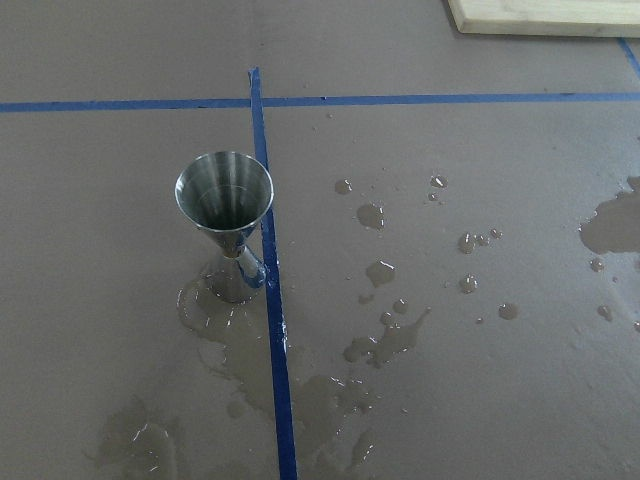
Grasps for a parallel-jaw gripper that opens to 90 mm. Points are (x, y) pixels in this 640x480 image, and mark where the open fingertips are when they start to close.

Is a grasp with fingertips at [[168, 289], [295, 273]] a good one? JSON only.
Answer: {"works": false, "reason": "slips"}

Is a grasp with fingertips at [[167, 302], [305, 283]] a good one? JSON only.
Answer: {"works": false, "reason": "misses"}

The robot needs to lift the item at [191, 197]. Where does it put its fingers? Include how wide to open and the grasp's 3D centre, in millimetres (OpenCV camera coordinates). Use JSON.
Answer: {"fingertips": [[162, 226], [291, 211]], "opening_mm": 71, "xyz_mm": [-51, -13, 256]}

